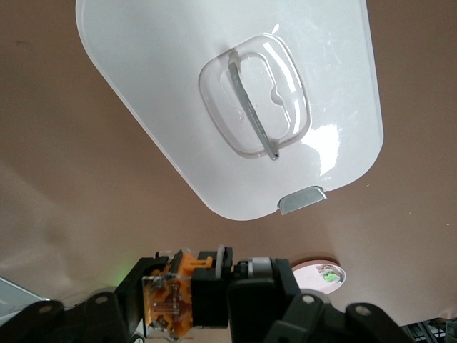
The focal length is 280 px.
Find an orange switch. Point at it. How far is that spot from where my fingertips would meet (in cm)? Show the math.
Where the fingertips would meet: at (213, 279), depth ≈ 16.4 cm
Orange switch: at (168, 299), depth ≈ 12.9 cm
Forward = object depth - fingertip depth = 12.9 - 16.4 = -3.5 cm
Right of the fingertips ≈ -1.9 cm
Down from the fingertips ≈ -0.3 cm
Total distance = √(forward² + right² + down²) = √((-3.5)² + (-1.9)² + (-0.3)²) = 4.0 cm
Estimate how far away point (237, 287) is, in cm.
12.5
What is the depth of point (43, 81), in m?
0.40
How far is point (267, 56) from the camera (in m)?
0.26
